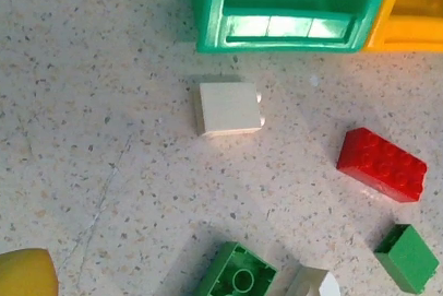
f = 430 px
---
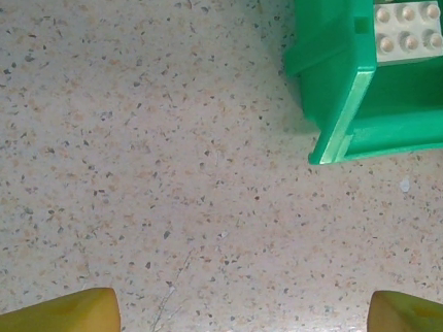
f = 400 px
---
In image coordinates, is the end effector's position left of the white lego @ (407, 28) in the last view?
yep
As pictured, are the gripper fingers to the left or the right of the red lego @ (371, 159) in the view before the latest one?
left
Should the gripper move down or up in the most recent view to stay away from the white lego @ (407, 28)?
down
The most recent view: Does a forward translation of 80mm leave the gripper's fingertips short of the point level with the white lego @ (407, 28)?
yep
